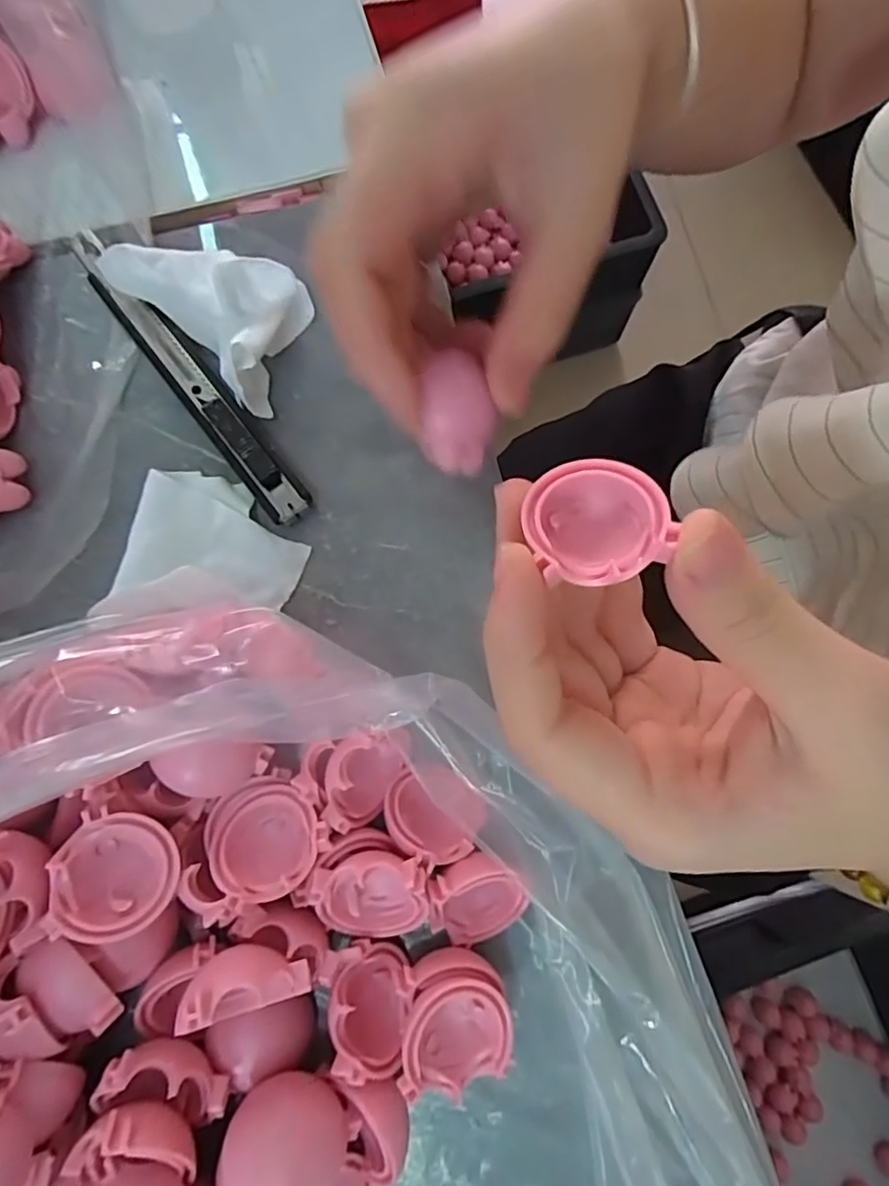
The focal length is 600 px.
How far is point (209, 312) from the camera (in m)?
0.190
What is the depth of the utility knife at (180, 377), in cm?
20.9
